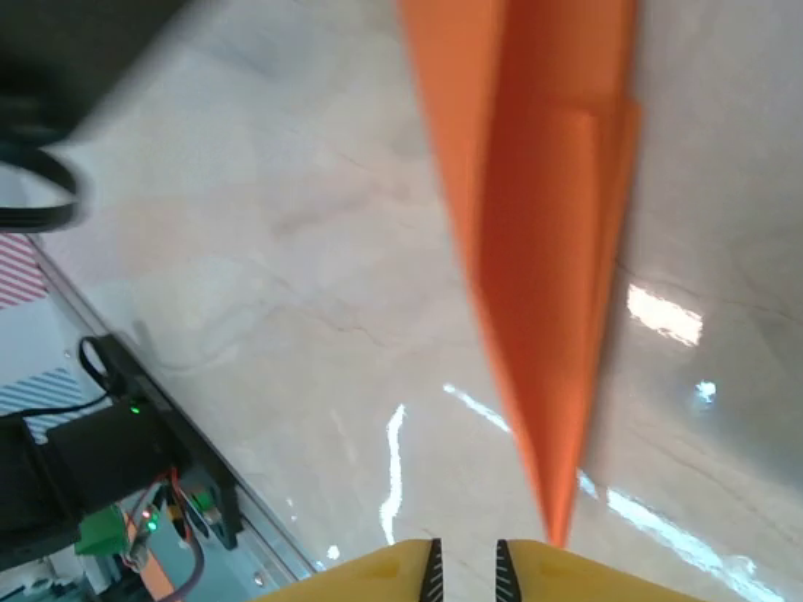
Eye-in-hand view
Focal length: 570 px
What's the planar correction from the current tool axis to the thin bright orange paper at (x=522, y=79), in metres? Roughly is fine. right: 0.01 and up: 0.07
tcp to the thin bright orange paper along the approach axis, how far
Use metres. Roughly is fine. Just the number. 0.04
